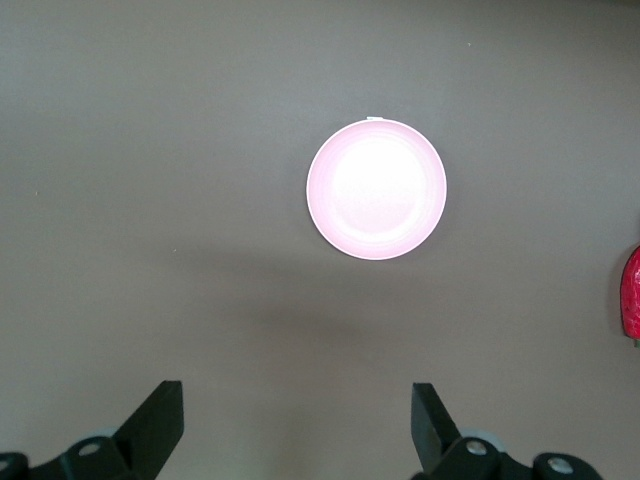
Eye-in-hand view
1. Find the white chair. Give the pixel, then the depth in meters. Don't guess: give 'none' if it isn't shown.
none
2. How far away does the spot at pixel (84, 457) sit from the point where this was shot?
approx. 0.099 m
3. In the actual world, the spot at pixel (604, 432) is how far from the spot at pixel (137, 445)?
approx. 0.762 m
